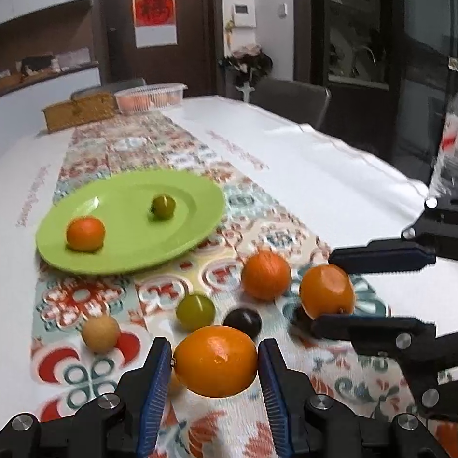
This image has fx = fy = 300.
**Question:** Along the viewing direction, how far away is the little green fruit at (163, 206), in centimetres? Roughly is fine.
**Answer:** 31 centimetres

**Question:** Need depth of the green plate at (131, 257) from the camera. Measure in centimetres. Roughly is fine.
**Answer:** 26 centimetres

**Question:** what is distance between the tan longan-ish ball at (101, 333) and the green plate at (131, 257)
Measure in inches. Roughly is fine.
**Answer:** 3 inches

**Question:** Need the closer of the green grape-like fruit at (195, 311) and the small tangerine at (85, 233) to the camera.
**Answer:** the green grape-like fruit

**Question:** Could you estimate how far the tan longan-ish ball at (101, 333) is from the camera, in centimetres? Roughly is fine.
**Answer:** 19 centimetres

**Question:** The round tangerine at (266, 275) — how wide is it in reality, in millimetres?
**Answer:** 39 millimetres

